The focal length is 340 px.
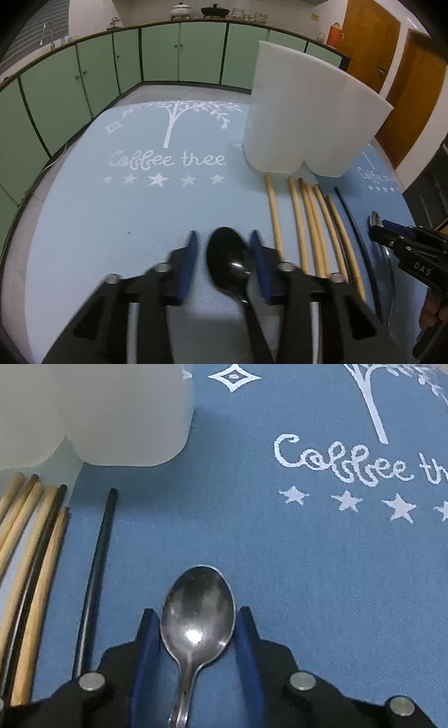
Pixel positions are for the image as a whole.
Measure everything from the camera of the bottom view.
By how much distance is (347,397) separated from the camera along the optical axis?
192 millimetres

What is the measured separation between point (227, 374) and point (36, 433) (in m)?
0.128

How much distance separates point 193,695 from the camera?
0.374 feet

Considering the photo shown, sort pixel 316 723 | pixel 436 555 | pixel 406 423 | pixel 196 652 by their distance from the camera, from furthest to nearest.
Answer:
pixel 406 423, pixel 436 555, pixel 196 652, pixel 316 723

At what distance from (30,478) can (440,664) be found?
22.9 centimetres

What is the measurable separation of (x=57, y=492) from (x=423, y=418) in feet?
0.756

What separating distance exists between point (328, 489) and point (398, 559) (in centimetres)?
4.8

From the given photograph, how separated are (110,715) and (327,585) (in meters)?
0.098

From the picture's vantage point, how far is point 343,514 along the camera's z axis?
15.0 cm

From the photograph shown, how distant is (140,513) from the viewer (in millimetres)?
153

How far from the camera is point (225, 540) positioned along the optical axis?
0.475 ft

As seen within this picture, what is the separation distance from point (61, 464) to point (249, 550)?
0.383 feet

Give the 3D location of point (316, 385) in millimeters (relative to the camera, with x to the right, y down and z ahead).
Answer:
(63, -105, 197)

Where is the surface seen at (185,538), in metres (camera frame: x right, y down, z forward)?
(-0.017, -0.003, 0.146)

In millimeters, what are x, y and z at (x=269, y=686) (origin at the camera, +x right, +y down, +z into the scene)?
(12, 36, 80)

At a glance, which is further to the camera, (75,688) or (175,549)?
(175,549)

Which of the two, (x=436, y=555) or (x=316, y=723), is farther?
(x=436, y=555)

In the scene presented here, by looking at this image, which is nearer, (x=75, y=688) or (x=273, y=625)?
(x=75, y=688)

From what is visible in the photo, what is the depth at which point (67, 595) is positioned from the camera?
13.3cm

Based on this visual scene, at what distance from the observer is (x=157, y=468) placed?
0.544ft

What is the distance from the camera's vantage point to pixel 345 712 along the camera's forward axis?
2.64 inches

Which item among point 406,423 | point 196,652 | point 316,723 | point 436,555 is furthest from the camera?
point 406,423

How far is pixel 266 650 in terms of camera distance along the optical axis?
96 millimetres
